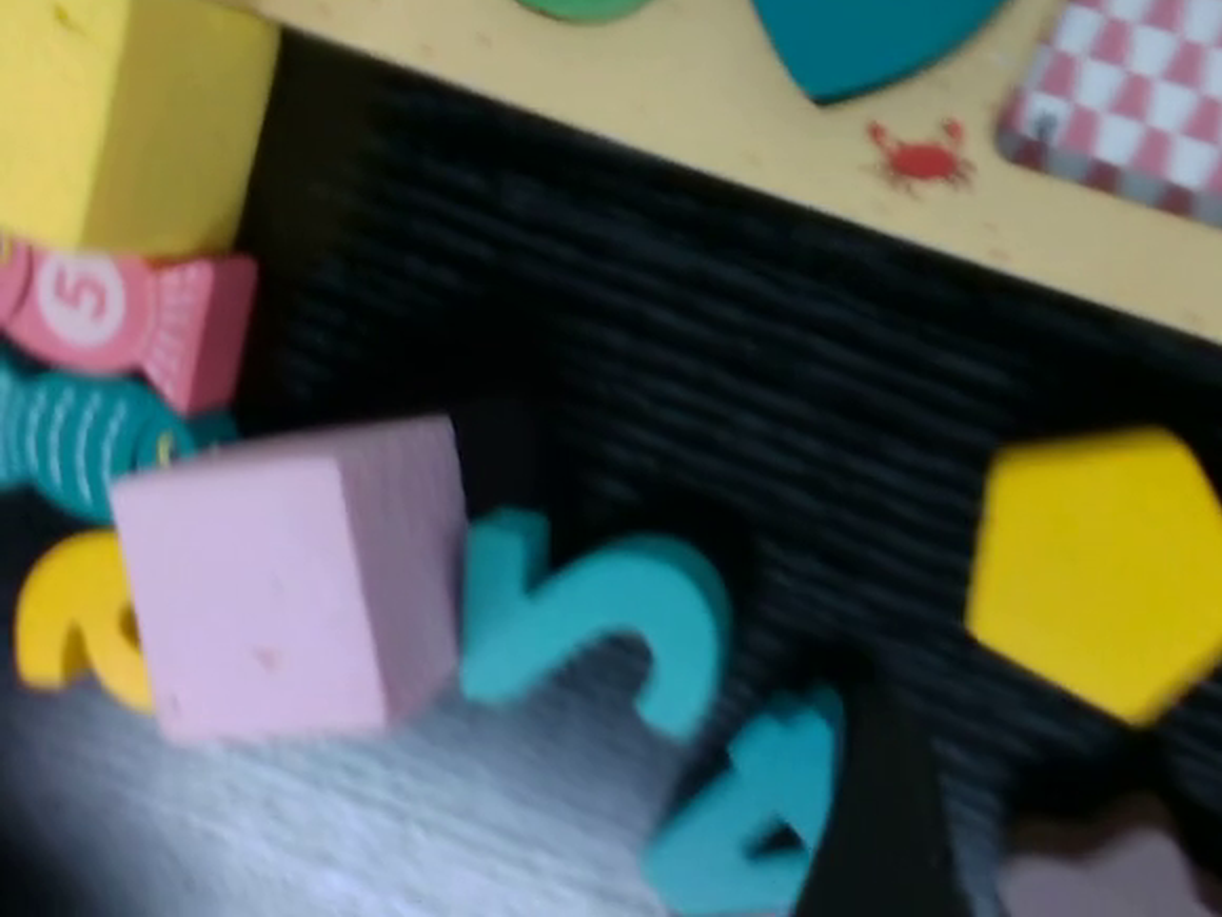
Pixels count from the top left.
Do you know how wide the yellow block seen at [1121, 589] is? (Unit: inches) Return JSON. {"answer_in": 1.1}
What's the depth to the yellow block seen at [1121, 589]? (Unit: inches) Return JSON. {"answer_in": 5.4}
